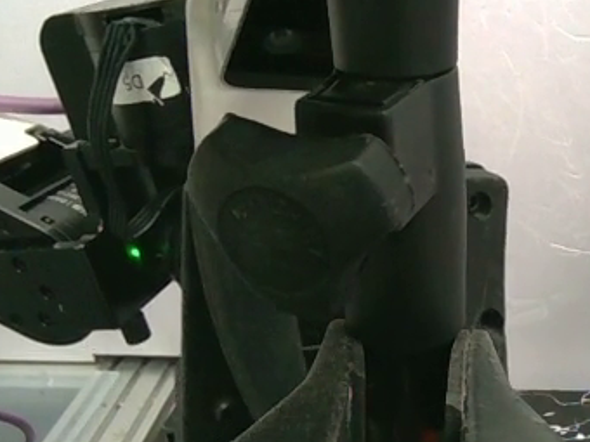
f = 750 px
Q1. what depth is the spot at (x=415, y=37) at
A1. 0.109 meters

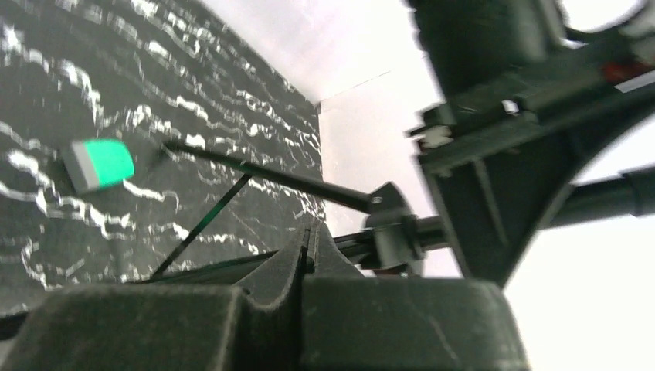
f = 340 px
Q2. what depth is the spot at (x=147, y=228) at
A2. 0.357 meters

